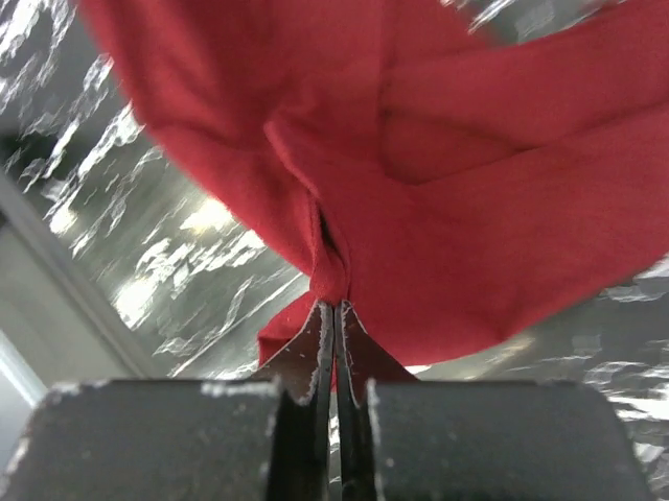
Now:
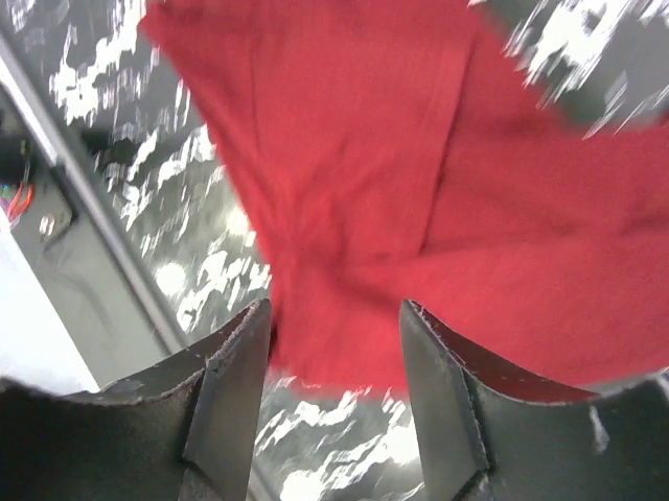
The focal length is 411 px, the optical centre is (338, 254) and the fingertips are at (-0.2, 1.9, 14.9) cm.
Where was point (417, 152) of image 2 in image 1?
[355, 86]
